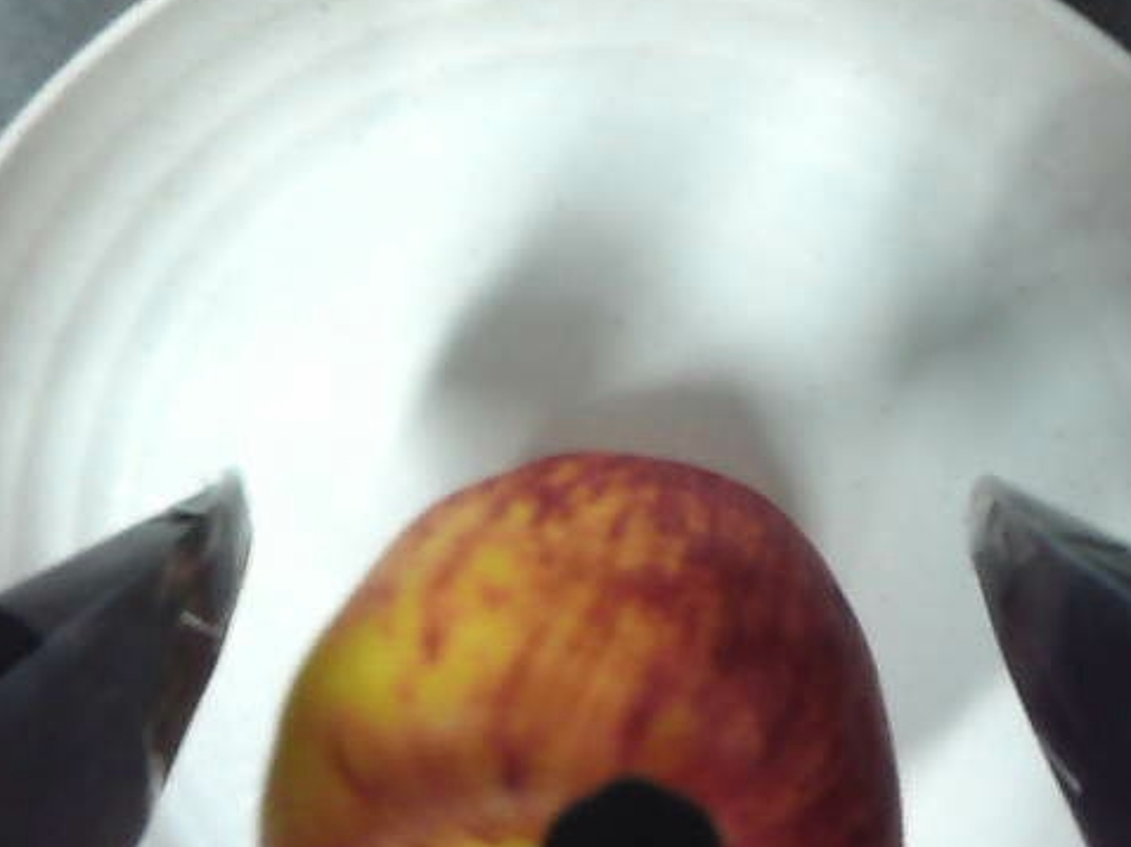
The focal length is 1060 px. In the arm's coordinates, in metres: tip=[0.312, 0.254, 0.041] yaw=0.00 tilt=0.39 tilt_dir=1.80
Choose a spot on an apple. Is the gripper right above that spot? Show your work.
Apple: pixel (592, 673)
Spot straight below the gripper: (614, 508)
Offset right in the picture: about 0.002 m
Offset up in the picture: about -0.009 m
Picture right, in the arm's axes = (cos(yaw), sin(yaw)) = (cos(0.00), sin(0.00)) = (1.000, 0.000)
Picture up, in the arm's axes = (-sin(yaw), cos(yaw)) = (0.000, 1.000)
Move = offset right * picture right + offset up * picture up = 0.002 * (1.000, 0.000) + (-0.009) * (0.000, 1.000) = (0.002, -0.009) m
Goal = tip + move = (0.312, 0.254) + (0.002, -0.009) = (0.314, 0.245) m
Distance to move = sqrt(0.002^2 + (-0.009)^2) = 0.009 m
Lined up (within 0.02 m)? 0.009 < 0.02, so yes
